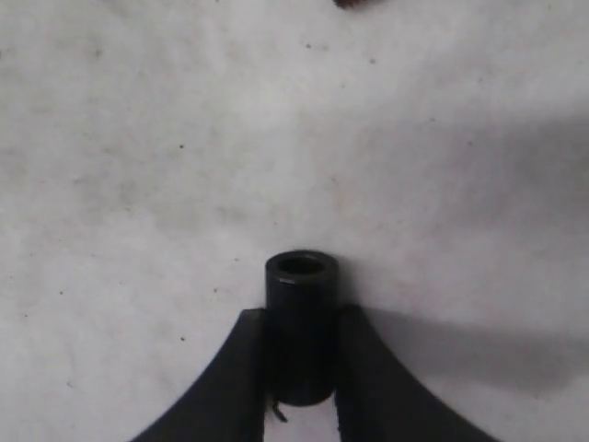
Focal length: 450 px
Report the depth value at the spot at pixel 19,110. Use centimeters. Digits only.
12.1

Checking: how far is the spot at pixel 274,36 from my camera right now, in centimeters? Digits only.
10.2

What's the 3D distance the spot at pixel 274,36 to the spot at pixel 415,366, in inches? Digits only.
3.4

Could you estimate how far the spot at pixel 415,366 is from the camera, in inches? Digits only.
4.4

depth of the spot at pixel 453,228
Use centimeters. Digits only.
10.3

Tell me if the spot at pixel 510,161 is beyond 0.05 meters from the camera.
yes

